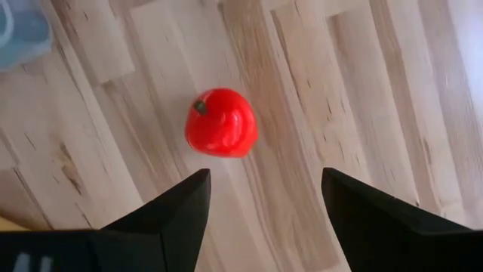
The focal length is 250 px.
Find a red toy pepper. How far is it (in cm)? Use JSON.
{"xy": [221, 123], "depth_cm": 18.0}
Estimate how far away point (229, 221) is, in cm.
24.8
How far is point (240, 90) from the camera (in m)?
0.230
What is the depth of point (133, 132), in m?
0.229
